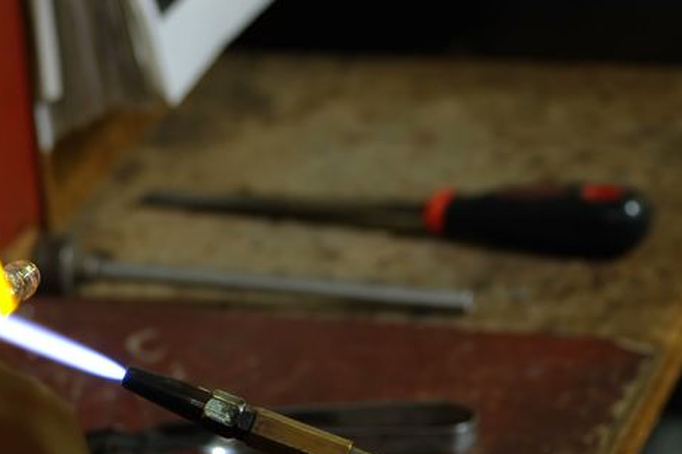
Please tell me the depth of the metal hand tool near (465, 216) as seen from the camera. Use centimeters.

158.0 cm, roughly.

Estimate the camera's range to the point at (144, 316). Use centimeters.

Around 151.7 cm.

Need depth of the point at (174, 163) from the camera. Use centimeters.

173.9 cm or so.

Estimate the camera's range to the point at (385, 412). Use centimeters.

Close to 135.5 cm.

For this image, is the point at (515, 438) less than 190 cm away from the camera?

yes

